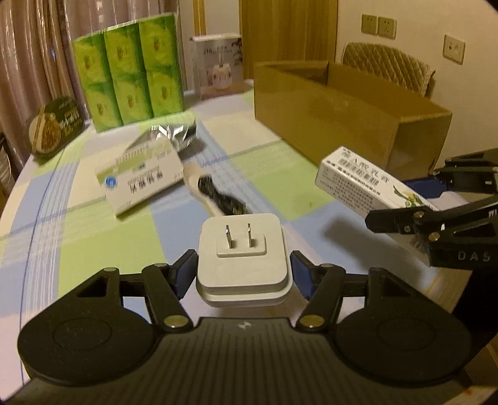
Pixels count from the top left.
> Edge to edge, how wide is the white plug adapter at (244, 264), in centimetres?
5.1 centimetres
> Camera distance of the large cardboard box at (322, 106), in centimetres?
28.5 centimetres
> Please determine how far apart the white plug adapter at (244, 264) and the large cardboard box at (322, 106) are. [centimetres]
25.1 centimetres
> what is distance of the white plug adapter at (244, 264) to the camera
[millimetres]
124 millimetres
